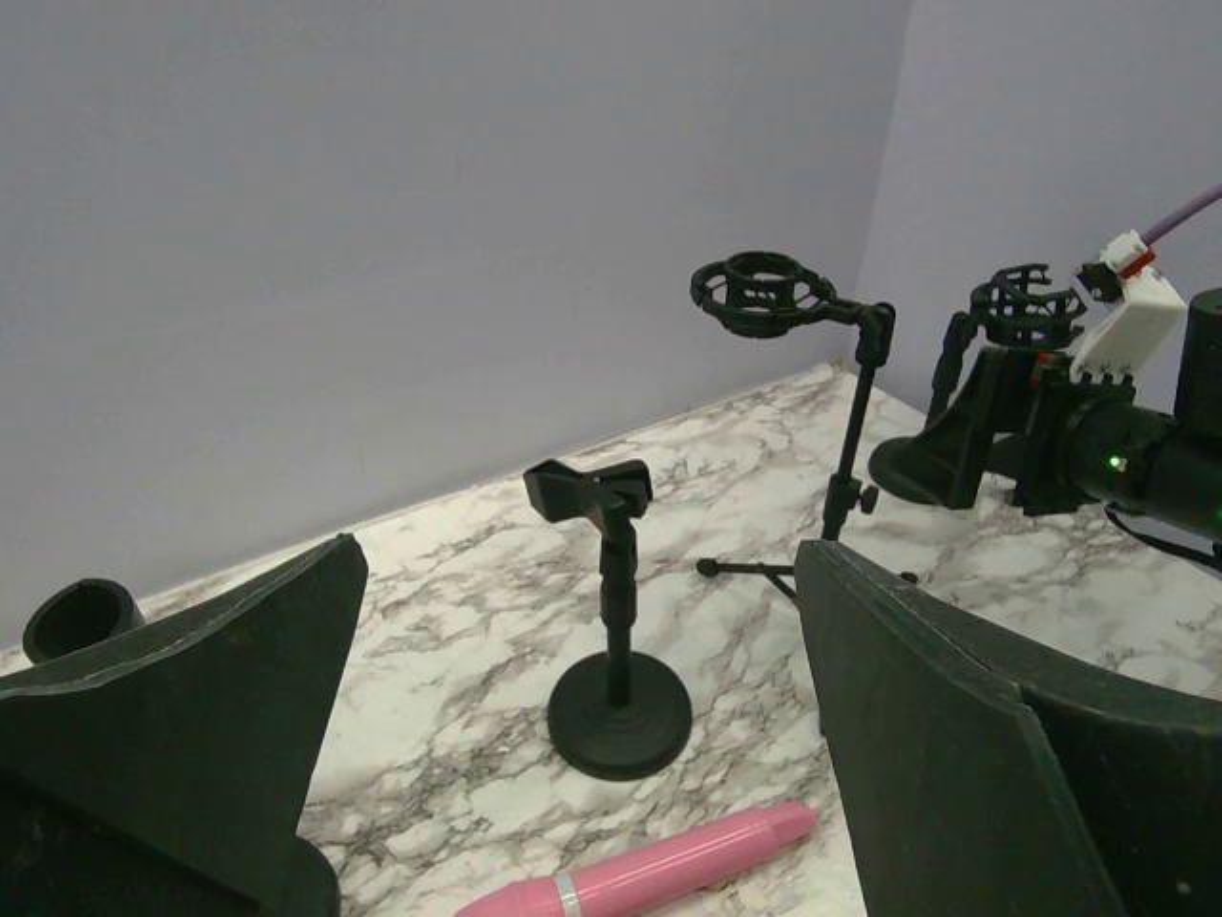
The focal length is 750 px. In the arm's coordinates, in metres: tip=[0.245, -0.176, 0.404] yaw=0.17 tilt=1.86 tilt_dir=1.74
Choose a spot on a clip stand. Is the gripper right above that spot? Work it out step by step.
Clip stand: pixel (617, 707)
Where the gripper would land: below the picture
Offset right in the picture ≈ 0.009 m
Offset up in the picture ≈ 0.251 m
Picture right, in the arm's axes = (cos(yaw), sin(yaw)) = (cos(0.17), sin(0.17)) = (0.986, 0.169)
Picture up, in the arm's axes = (-sin(yaw), cos(yaw)) = (-0.169, 0.986)
Move = offset right · picture right + offset up · picture up = 0.009 · (0.986, 0.169) + 0.251 · (-0.169, 0.986) = (-0.034, 0.249) m
New position = tip + move = (0.245, -0.176) + (-0.034, 0.249) = (0.211, 0.073) m
Length of the move = √((-0.034)² + 0.249²) = 0.251 m
Lined up (within 0.02 m)? 0.251 ≥ 0.02, so no
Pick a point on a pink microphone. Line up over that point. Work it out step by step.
Pink microphone: pixel (642, 879)
Where the gripper would land: below the picture
Offset right in the picture ≈ 0.024 m
Offset up in the picture ≈ 0.120 m
Picture right, in the arm's axes = (cos(yaw), sin(yaw)) = (cos(0.17), sin(0.17)) = (0.986, 0.169)
Picture up, in the arm's axes = (-sin(yaw), cos(yaw)) = (-0.169, 0.986)
Move = offset right · picture right + offset up · picture up = 0.024 · (0.986, 0.169) + 0.120 · (-0.169, 0.986) = (0.003, 0.122) m
New position = tip + move = (0.245, -0.176) + (0.003, 0.122) = (0.248, -0.054) m
Length of the move = √(0.003² + 0.122²) = 0.122 m
Lined up to begin with (within 0.02 m)? 0.122 ≥ 0.02, so no
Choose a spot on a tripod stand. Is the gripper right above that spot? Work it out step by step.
Tripod stand: pixel (760, 295)
Where the gripper would land: below the picture
Offset right in the picture ≈ 0.105 m
Offset up in the picture ≈ 0.375 m
Picture right, in the arm's axes = (cos(yaw), sin(yaw)) = (cos(0.17), sin(0.17)) = (0.986, 0.169)
Picture up, in the arm's axes = (-sin(yaw), cos(yaw)) = (-0.169, 0.986)
Move = offset right · picture right + offset up · picture up = 0.105 · (0.986, 0.169) + 0.375 · (-0.169, 0.986) = (0.040, 0.387) m
New position = tip + move = (0.245, -0.176) + (0.040, 0.387) = (0.285, 0.211) m
Length of the move = √(0.040² + 0.387²) = 0.389 m
Lined up (within 0.02 m)? 0.389 ≥ 0.02, so no
